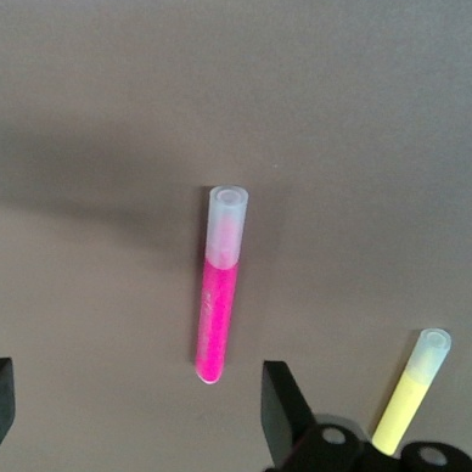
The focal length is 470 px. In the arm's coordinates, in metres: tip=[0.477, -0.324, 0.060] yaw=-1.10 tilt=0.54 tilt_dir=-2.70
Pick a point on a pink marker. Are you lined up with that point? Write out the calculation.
Pink marker: pixel (226, 198)
Spot straight below the gripper: (146, 256)
Error right in the image: about 0.036 m
Error up in the image: about 0.036 m
Image right, in the arm's axes = (cos(yaw), sin(yaw)) = (cos(-1.10), sin(-1.10)) = (0.454, -0.891)
Image up, in the arm's axes = (-sin(yaw), cos(yaw)) = (0.891, 0.454)
Move = error right * image right + error up * image up = 0.036 * (0.454, -0.891) + 0.036 * (0.891, 0.454) = (0.048, -0.016) m
Target = tip + move = (0.477, -0.324) + (0.048, -0.016) = (0.525, -0.340) m
Length of the move = sqrt(0.048^2 + (-0.016)^2) = 0.051 m
Lined up (within 0.02 m)? 0.051 >= 0.02, so no
